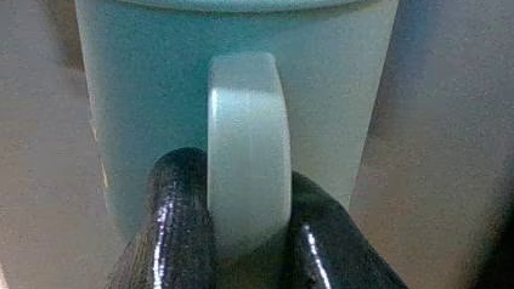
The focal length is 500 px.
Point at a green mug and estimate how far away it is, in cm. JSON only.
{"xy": [235, 35], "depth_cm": 9.1}
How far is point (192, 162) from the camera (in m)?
0.090
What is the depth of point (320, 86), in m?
0.102
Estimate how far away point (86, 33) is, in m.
0.117
